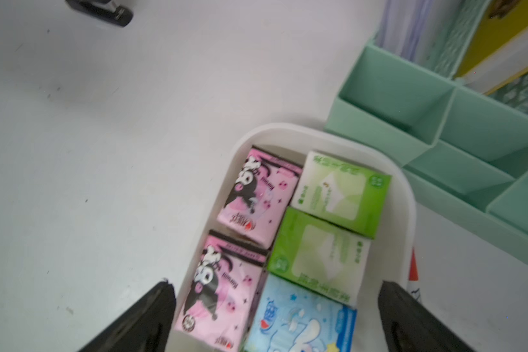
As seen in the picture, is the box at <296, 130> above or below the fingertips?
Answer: Above
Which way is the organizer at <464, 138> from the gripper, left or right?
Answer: Right
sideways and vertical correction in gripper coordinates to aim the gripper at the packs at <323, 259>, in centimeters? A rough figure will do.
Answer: 4 cm to the right, 4 cm down
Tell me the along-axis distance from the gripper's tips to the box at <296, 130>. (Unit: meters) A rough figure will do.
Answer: ~0.13 m
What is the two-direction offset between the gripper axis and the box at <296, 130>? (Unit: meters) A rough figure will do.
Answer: 0.02 m to the right, 0.03 m up
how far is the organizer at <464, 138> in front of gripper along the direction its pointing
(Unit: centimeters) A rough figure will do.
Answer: ~14 cm
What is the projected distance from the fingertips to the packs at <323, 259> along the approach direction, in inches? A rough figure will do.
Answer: ~2 in
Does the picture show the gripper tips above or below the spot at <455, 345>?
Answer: Above
